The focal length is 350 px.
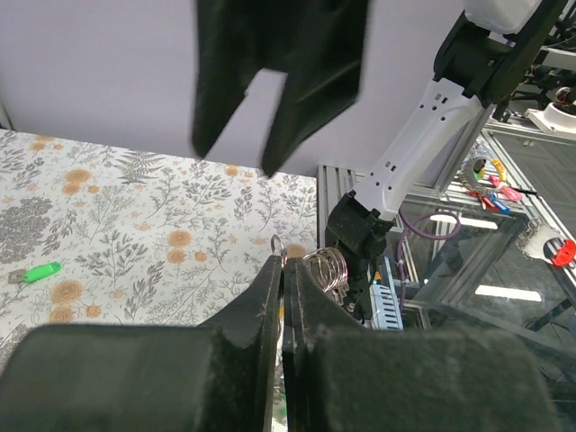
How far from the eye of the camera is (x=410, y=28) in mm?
641

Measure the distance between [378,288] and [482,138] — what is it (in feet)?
2.62

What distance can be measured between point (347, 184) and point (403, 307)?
324 millimetres

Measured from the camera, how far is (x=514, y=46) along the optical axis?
1.255 feet

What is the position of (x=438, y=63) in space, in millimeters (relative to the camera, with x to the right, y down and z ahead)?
(187, -198, 436)

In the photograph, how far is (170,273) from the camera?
1.804 feet

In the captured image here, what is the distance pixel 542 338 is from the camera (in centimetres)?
57.7

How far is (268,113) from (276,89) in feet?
0.19

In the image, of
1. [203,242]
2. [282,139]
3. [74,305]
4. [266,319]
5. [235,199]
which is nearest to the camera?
[266,319]

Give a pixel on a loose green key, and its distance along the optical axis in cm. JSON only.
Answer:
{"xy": [40, 272], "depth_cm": 50.8}

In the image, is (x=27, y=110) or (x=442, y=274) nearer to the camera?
(x=442, y=274)

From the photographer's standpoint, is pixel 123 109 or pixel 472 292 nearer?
pixel 472 292

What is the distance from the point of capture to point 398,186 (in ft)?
1.56

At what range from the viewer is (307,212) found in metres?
0.71

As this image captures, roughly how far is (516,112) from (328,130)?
896 millimetres

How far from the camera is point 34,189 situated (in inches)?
25.06

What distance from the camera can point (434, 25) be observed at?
63.7cm

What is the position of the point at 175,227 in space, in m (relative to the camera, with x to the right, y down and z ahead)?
(-0.205, 0.011, 0.622)
